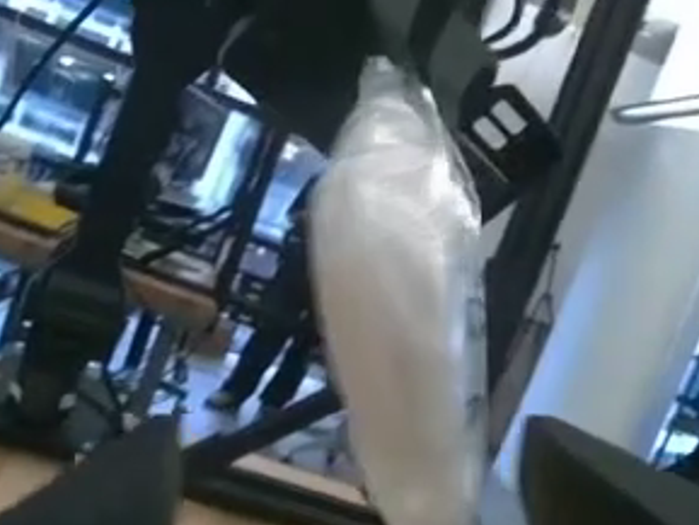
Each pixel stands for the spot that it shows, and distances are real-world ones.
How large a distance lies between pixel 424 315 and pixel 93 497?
2.88 inches

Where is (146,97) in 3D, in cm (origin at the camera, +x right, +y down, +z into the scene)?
(-15.9, -12.7, 60.8)

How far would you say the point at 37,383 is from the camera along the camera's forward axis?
2.150ft

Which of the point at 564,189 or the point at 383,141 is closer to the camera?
the point at 383,141

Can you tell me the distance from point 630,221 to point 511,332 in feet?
14.017

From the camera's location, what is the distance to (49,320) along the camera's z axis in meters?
0.634

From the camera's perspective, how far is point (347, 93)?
0.231m

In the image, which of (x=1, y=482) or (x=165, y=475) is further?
(x=1, y=482)

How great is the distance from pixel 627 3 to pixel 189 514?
1.925 ft

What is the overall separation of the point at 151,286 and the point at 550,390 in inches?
130.59

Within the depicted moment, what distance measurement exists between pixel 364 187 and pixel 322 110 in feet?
0.308

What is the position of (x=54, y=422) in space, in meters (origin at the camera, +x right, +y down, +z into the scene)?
(-0.261, 0.141, 0.667)

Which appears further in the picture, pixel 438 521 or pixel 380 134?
pixel 380 134

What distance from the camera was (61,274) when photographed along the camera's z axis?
25.04 inches

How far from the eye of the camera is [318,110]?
23.2cm

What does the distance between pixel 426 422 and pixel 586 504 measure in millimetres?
50

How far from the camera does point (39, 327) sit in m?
0.639

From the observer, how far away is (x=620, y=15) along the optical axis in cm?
71.2

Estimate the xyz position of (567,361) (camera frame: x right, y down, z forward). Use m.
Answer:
(1.298, 0.602, 4.788)

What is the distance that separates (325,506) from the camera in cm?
75.1

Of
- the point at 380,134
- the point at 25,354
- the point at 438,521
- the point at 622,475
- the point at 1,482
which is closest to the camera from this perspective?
the point at 622,475

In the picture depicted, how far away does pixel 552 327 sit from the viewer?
15.811ft

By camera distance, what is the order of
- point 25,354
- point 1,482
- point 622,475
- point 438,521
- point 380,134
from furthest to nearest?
point 25,354
point 1,482
point 380,134
point 438,521
point 622,475
